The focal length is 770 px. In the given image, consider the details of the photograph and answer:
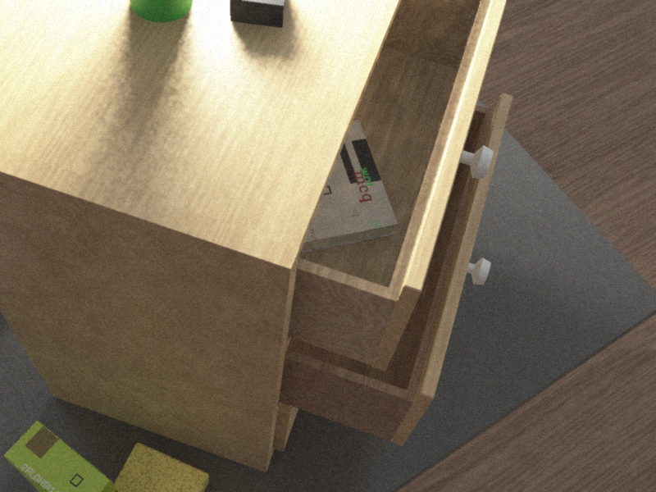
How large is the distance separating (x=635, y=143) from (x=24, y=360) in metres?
2.08

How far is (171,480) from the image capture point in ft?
2.79

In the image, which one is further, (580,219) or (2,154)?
(580,219)

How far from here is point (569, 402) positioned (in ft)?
6.52

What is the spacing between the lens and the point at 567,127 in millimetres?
2460

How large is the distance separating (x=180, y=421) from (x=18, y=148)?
1.395ft

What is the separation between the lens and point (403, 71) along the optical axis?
77.3cm

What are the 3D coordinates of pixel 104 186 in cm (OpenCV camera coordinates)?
(-14.0, -3.7, 48.4)

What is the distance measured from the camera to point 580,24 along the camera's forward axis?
8.883 feet

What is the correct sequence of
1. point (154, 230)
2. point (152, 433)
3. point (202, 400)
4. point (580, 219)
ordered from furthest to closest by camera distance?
point (580, 219), point (152, 433), point (202, 400), point (154, 230)

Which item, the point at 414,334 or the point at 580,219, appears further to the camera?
the point at 580,219

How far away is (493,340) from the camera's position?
101.2 centimetres

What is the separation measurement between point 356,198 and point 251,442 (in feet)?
1.00

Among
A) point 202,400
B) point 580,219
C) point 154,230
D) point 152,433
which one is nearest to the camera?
point 154,230

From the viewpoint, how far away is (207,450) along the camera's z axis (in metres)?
0.90

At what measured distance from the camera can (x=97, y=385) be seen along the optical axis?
817 millimetres

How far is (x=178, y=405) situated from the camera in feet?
2.57

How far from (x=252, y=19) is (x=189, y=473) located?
0.52 meters

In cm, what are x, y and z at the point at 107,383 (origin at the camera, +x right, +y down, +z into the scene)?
(-22.8, 14.2, 79.8)

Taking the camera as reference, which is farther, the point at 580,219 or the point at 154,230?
the point at 580,219

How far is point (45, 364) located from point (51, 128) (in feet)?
1.27

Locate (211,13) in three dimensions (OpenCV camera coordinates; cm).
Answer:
(-8.6, -17.2, 56.9)

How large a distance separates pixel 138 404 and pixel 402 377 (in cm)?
28.7
